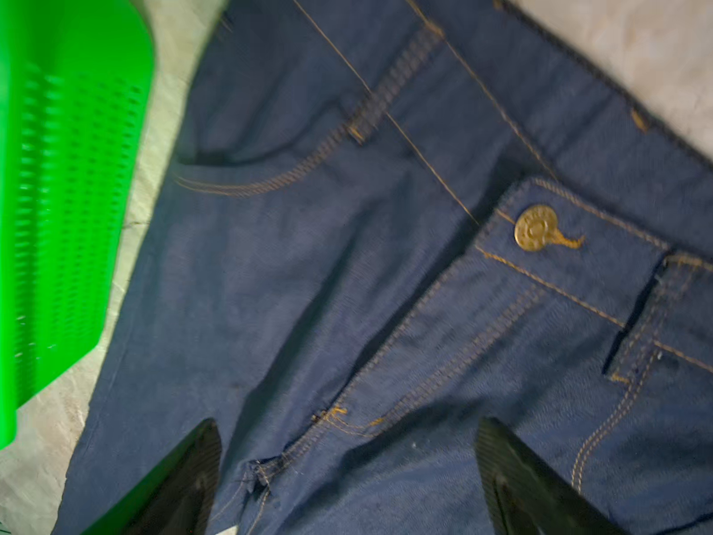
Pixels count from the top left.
[request] What's the camera depth reading for the brass button at (534, 228)?
[reply] 155 millimetres.
[request] please estimate depth for point (238, 514)
[reply] 317 millimetres.
[request] Find the depth of point (360, 448).
[reply] 234 millimetres.
[request] Does the green perforated basket at (0, 208) or point (700, 500) sit farther from the camera?
[reply] Point (700, 500).
[request] How much greater is the camera distance to point (198, 271) than to point (573, 358)?
[reply] 68 millimetres.
[request] Are the camera and point (394, 318) more than 400 millimetres apart? Return a boolean.
[reply] False
